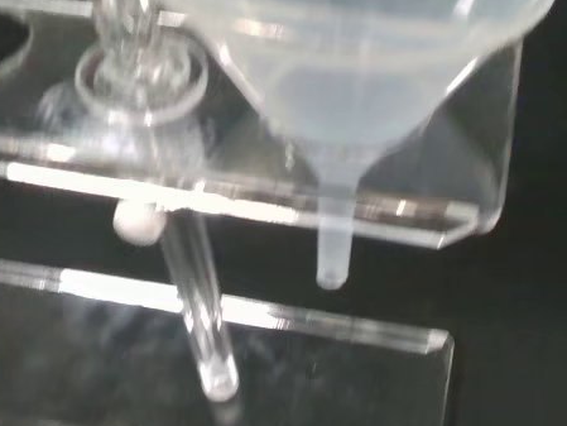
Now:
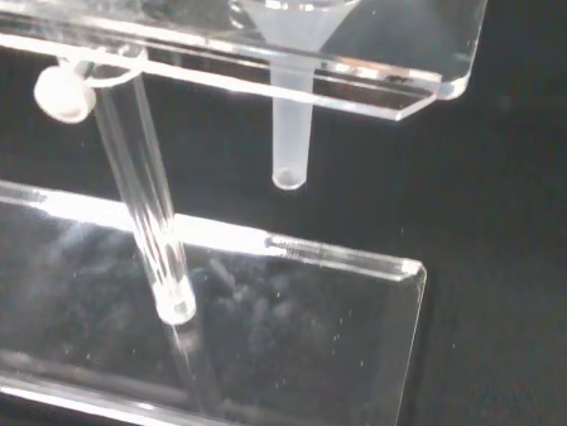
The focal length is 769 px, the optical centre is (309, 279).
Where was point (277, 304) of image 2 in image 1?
[314, 377]
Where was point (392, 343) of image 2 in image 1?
[423, 410]
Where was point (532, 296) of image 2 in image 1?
[552, 361]
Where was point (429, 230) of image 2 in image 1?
[452, 300]
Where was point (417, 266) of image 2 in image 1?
[444, 336]
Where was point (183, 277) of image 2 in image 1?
[229, 356]
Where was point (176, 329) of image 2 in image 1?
[221, 404]
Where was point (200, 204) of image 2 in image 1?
[236, 282]
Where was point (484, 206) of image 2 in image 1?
[502, 276]
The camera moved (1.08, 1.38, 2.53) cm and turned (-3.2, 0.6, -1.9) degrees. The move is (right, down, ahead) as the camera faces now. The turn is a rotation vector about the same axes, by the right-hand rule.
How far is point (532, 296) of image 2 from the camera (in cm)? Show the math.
In image 1: (552, 361)
Lens distortion: small
With the camera's turn undone = (552, 361) rotated by (3.2, -0.6, 1.9) degrees = (540, 325)
Disparity in y = 325 - 296 = 29 px
Pixels from centre = 325 - 279 = 46 px
Depth = (focal length · move down - pixels from centre · move ahead) / disparity = (769 · 1.38 - 46 · 2.53) / 29 = (1061.22 - 116.38) / 29 = 944.84 / 29 = 32.6 cm
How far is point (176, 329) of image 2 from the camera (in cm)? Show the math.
In image 1: (221, 404)
Lens distortion: small
With the camera's turn undone = (221, 404) rotated by (3.2, -0.6, 1.9) degrees = (210, 357)
Disparity in x = 210 - 176 = 34 px
Pixels from centre = 210 - 309 = -99 px
Depth = (focal length · move right - pixels from centre · move ahead) / disparity = (769 · 1.08 - (-99) · 2.53) / 34 = (830.52 - (-250.47)) / 34 = 1080.99 / 34 = 31.8 cm
